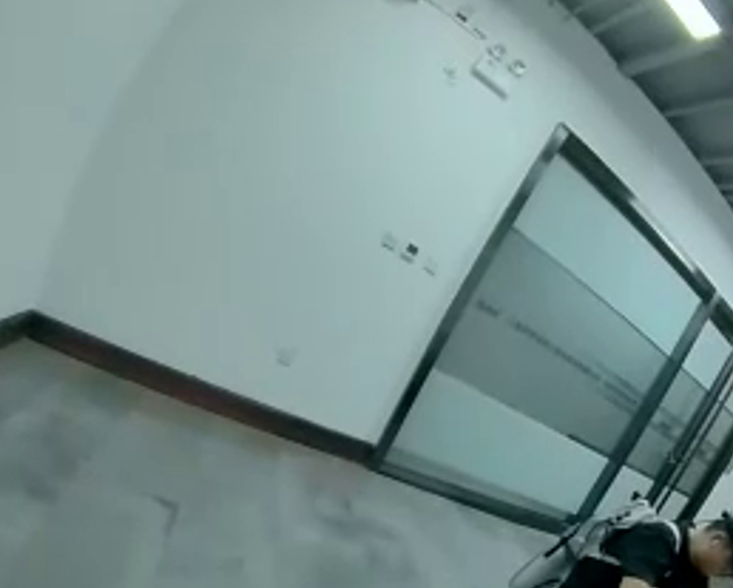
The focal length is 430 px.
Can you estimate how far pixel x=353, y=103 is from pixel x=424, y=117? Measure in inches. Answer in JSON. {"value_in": 16.6}
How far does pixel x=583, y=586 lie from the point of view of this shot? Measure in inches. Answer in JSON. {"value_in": 49.8}
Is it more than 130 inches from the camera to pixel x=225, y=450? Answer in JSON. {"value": false}
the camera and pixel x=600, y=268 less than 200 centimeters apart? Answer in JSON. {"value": false}
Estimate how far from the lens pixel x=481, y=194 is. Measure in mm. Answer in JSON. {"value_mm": 2791}
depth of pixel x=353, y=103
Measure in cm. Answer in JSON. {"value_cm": 263.6}
